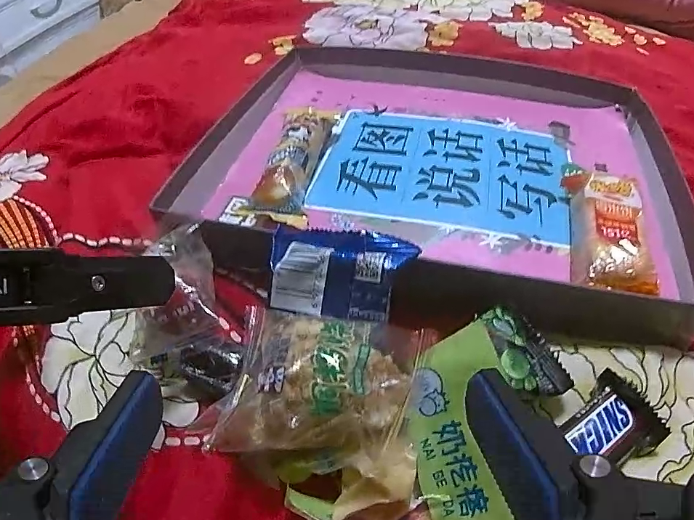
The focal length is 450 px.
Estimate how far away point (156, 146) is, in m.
0.348
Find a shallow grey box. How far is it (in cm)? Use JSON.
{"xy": [424, 285], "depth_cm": 19.3}
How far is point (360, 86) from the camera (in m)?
0.358
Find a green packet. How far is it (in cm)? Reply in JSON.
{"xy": [457, 484], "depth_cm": 14.1}
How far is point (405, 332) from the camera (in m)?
0.167
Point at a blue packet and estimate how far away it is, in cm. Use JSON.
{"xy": [336, 274], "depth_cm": 17.7}
